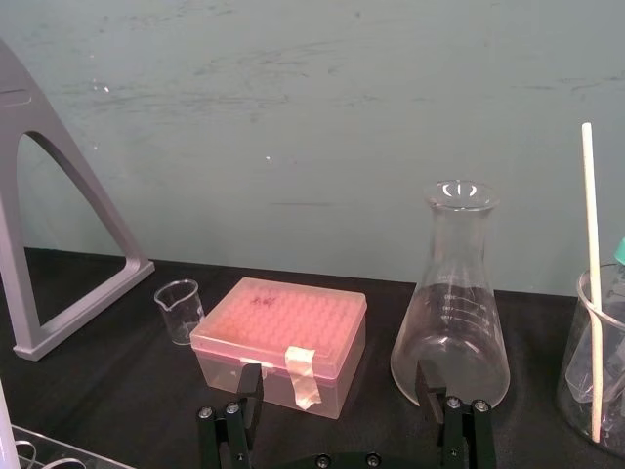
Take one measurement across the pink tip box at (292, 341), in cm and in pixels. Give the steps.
Real size ≈ 12.4 cm
Opposite edges: (203, 318), (359, 359)
Size in pixels = sqrt((359 - 203)^2 + (359 - 318)^2) = 161 px
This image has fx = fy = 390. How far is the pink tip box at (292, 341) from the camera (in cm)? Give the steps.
Distance = focal length * real size / size in pixels = 390 * 12.4 / 161 = 30.0 cm
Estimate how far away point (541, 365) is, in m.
0.294
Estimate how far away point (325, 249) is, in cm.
73.8
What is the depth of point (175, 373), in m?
0.324
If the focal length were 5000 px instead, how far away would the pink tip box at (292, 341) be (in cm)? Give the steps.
Distance = focal length * real size / size in pixels = 5000 * 12.4 / 161 = 385.1 cm
